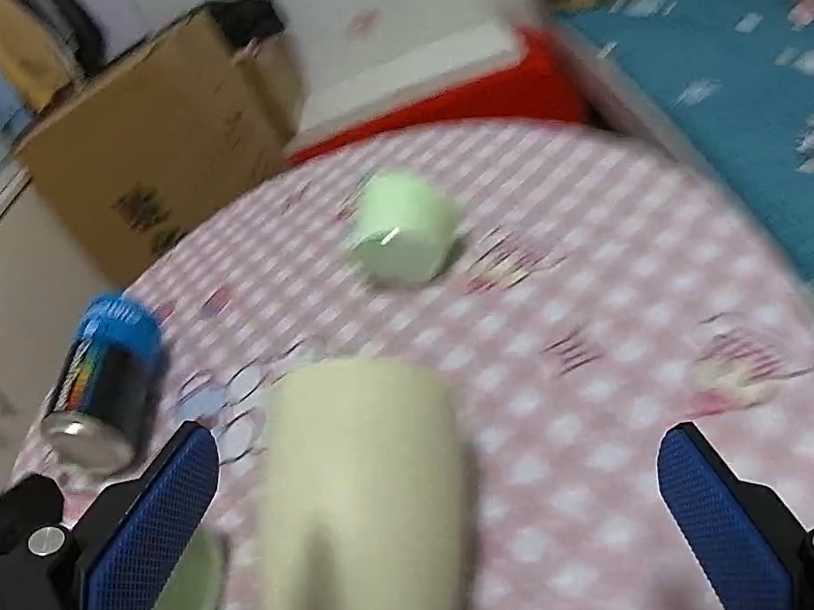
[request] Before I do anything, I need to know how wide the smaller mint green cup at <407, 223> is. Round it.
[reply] About 0.06 meters across.
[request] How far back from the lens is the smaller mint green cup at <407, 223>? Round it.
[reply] About 0.30 meters from the camera.
